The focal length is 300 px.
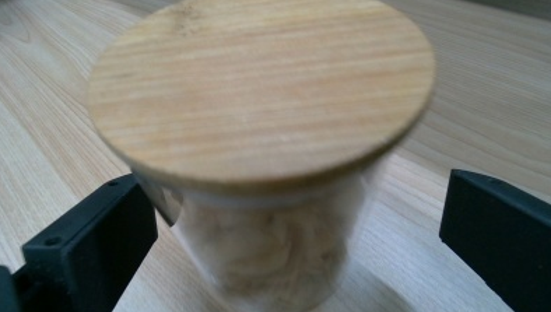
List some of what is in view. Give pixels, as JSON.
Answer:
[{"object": "round wooden lid", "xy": [259, 81]}]

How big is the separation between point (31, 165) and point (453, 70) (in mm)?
259

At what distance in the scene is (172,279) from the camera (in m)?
0.119

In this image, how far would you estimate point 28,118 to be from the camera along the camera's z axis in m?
0.182

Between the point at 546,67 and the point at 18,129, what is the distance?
331 millimetres

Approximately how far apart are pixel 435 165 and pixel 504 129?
0.051m

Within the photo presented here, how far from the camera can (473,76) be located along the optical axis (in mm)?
198

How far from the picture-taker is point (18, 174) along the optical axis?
0.154 metres

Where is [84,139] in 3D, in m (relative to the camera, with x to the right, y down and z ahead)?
(-0.109, -0.010, 0.169)

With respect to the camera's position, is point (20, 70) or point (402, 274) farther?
point (20, 70)

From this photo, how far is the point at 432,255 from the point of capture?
12.3 centimetres

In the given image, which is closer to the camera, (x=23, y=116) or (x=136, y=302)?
(x=136, y=302)

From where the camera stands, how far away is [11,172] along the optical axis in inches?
6.10

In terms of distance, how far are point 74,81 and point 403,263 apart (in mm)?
227

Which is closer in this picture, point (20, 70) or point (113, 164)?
point (113, 164)

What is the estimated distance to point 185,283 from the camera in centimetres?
11.8

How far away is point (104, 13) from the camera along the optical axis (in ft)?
0.887

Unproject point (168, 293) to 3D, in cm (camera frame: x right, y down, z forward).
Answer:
(-4.1, 5.3, 11.5)
